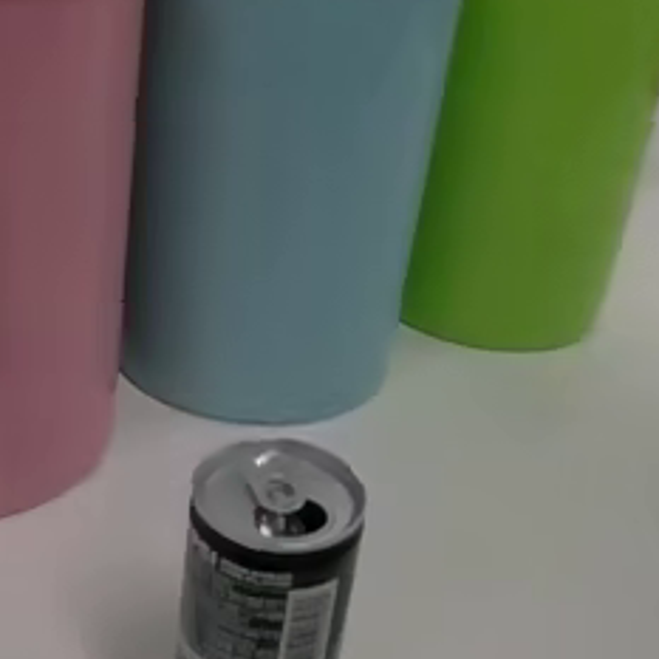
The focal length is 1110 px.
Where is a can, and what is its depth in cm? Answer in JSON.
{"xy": [270, 550], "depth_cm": 31.0}
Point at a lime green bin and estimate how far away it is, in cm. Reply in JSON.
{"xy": [558, 72], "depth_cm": 55.9}
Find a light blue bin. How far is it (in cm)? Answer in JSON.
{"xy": [289, 97], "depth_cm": 46.5}
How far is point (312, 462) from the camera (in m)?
0.349
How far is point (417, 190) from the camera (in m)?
0.538
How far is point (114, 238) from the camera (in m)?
0.458
